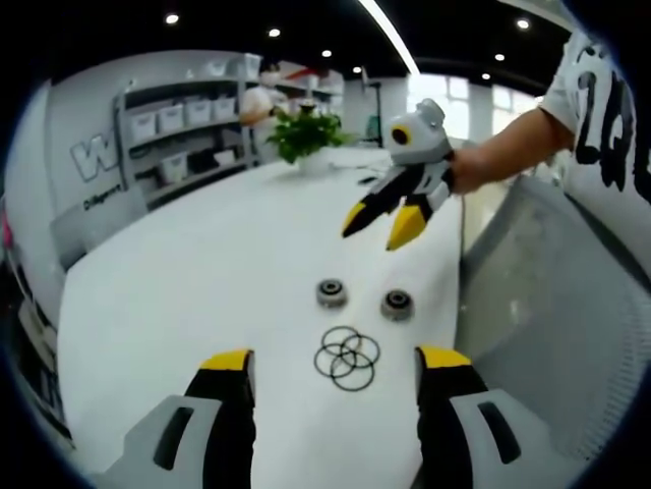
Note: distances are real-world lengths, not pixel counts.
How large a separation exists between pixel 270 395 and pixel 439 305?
0.771 ft

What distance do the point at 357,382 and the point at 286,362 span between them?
7.8 centimetres

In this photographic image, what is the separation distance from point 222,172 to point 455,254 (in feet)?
9.352

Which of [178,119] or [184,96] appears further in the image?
[184,96]

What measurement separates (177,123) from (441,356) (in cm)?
244.3

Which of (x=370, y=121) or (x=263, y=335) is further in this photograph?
(x=370, y=121)

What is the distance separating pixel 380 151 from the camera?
1.726 m

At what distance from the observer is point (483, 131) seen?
10.943 feet

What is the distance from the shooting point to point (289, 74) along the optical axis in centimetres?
298.7

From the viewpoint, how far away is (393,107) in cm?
411.3

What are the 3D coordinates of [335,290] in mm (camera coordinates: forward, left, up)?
(273, -5, -52)

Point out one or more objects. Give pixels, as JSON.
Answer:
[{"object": "white T-shirt", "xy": [610, 154]}]

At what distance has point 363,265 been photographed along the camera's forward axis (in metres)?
0.347

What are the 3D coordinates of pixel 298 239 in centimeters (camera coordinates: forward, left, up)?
(43.2, 6.5, 2.0)

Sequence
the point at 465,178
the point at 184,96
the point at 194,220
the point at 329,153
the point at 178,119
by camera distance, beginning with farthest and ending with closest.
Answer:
the point at 184,96, the point at 178,119, the point at 329,153, the point at 194,220, the point at 465,178

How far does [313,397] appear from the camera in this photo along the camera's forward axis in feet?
0.559

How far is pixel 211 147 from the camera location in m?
2.292

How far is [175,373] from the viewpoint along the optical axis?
0.176 metres
